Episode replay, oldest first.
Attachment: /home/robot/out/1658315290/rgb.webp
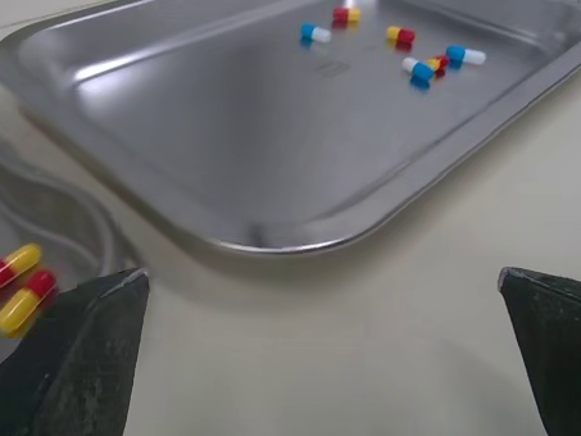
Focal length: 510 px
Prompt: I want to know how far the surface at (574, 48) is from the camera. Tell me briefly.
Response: It's about 27.0 centimetres away.

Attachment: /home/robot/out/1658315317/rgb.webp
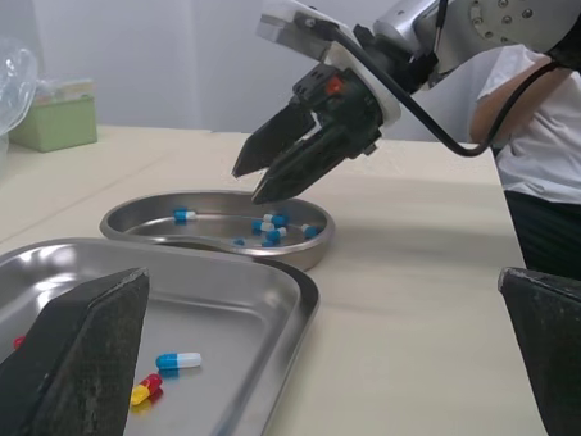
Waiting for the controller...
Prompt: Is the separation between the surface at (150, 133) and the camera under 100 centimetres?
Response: yes

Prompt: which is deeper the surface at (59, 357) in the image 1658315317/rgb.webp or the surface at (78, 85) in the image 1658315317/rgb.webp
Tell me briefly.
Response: the surface at (78, 85) in the image 1658315317/rgb.webp

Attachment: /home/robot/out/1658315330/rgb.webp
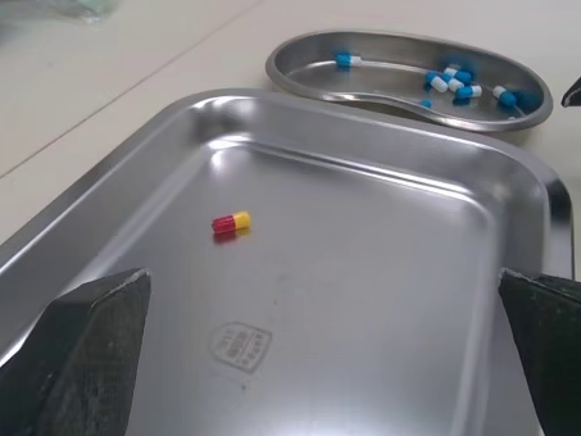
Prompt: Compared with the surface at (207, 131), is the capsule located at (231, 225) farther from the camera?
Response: no

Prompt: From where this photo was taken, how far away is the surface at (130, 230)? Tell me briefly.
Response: 25.0 centimetres or so.

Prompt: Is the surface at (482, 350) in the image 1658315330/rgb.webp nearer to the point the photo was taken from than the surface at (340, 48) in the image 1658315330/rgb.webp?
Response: yes

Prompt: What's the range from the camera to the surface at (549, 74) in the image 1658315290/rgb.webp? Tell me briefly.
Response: Somewhere near 24.6 centimetres.

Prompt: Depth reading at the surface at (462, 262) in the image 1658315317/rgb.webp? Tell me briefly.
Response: Around 36.1 centimetres.

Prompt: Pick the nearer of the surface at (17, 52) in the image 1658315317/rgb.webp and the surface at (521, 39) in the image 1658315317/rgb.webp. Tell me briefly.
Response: The surface at (521, 39) in the image 1658315317/rgb.webp sits closer.

